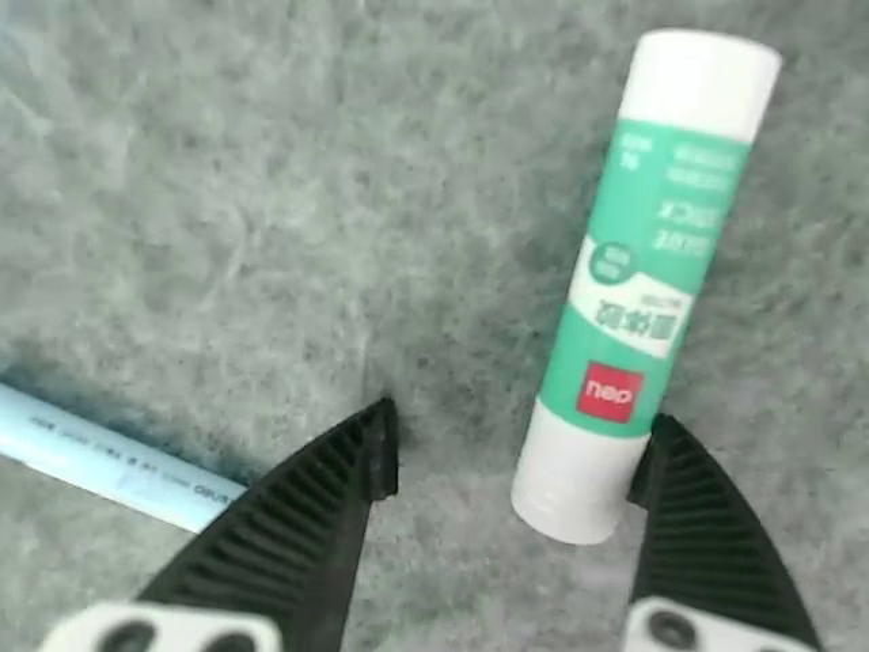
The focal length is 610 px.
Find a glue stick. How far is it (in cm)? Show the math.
Pixel: (638, 272)
Edges: (541, 532), (717, 32)
Apparent span = sqrt((717 - 541)^2 + (532 - 32)^2) = 530 px
Real span: about 8.5 cm
Depth = focal length * real span / apparent span = 610 * 8.5 / 530 = 9.8 cm
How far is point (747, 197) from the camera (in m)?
0.108
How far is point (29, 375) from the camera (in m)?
0.116
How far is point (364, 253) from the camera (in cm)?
11.1
